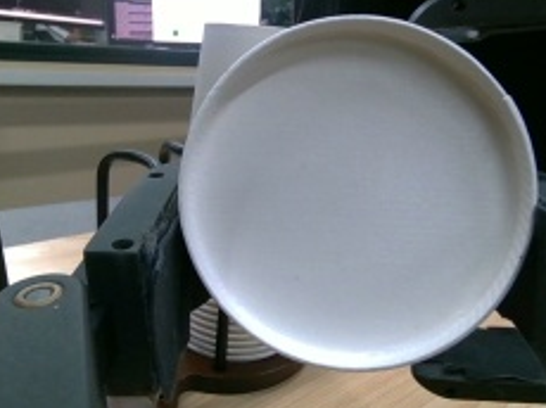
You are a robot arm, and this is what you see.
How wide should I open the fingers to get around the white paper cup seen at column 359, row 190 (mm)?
59mm
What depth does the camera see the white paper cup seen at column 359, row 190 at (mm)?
90mm
